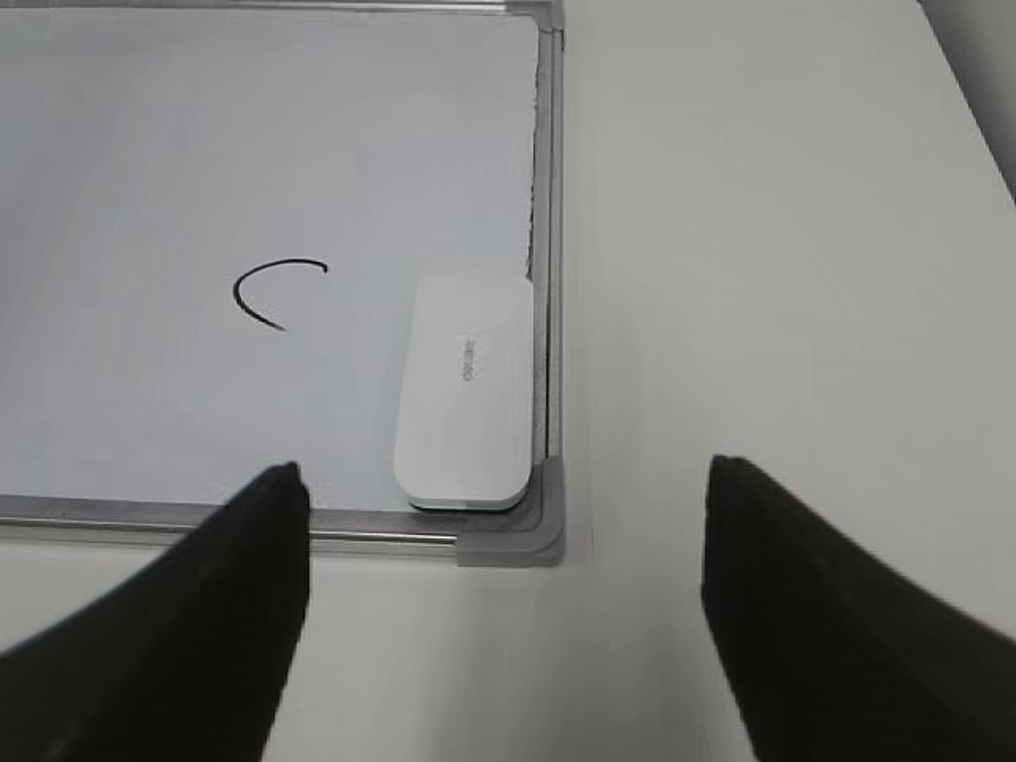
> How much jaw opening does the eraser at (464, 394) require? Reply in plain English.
I'd put it at 0.066 meters.
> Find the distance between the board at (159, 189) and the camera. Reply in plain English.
It's 0.495 meters away.
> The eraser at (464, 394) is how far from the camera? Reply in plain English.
Depth: 0.383 meters.
